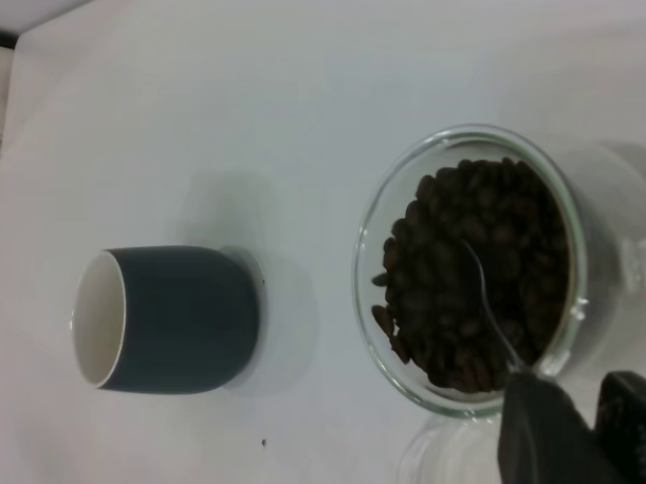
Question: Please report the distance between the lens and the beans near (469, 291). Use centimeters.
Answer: Roughly 19.9 cm from the viewpoint.

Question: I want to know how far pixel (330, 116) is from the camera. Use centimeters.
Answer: It's roughly 36.6 cm from the lens.

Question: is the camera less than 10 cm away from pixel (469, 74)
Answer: no

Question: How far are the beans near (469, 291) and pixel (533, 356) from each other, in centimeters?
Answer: Just about 2.8 cm.

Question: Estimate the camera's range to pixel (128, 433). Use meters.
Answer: About 0.522 m.

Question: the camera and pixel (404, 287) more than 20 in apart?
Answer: no

